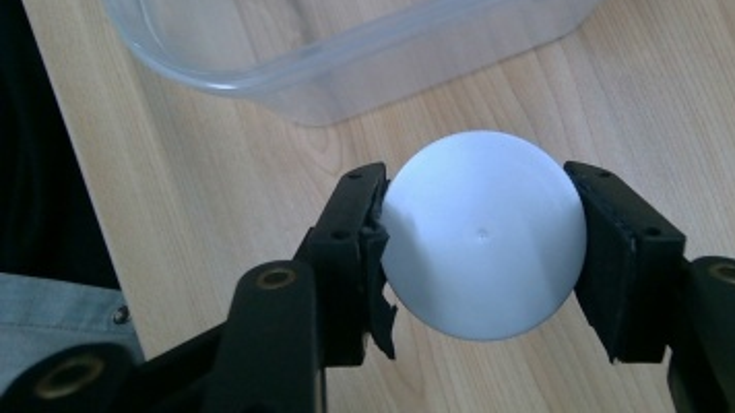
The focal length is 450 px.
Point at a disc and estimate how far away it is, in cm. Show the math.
Location: (484, 224)
Endpoints: (484, 131), (484, 339)
Size in the image = 339 - 131 = 208 px
Real size ≈ 3.9 cm
Distance = focal length * real size / size in the image = 450 * 3.9 / 208 = 8.4 cm
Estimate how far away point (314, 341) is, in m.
0.056
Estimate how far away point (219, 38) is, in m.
0.226
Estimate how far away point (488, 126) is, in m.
0.226
